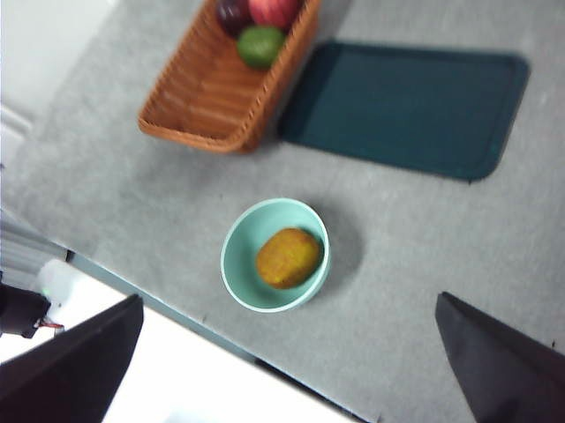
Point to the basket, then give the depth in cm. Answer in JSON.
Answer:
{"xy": [207, 100], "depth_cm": 59.3}

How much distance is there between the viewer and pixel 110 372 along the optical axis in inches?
4.12

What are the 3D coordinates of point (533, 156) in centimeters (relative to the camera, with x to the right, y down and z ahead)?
(24.2, -5.4, 39.8)

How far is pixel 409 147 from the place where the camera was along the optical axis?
1.466 ft

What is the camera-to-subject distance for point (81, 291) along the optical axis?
555 millimetres

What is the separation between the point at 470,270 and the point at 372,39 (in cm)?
32.7

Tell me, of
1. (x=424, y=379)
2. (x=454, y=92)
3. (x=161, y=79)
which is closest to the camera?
(x=424, y=379)

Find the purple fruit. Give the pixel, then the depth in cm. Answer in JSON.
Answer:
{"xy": [231, 13], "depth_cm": 56.1}

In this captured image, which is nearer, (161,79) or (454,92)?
(454,92)

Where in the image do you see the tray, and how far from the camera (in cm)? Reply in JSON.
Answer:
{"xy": [406, 106], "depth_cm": 46.8}

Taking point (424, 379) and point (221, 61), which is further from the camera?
point (221, 61)

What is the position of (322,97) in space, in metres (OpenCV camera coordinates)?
(0.043, -0.148, 0.520)

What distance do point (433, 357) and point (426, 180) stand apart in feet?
0.591

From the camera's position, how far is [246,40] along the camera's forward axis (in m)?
0.533

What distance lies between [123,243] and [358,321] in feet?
1.141

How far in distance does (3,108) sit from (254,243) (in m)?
1.264

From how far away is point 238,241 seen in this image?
444 mm

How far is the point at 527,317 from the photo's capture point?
0.348 metres

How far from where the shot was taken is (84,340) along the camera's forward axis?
0.305 feet

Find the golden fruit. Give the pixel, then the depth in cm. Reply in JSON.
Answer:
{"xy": [289, 257], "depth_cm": 41.2}

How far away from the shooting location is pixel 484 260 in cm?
37.9

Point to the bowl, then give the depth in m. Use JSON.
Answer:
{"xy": [243, 256], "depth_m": 0.446}

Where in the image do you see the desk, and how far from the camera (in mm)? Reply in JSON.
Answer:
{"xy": [415, 256], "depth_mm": 405}
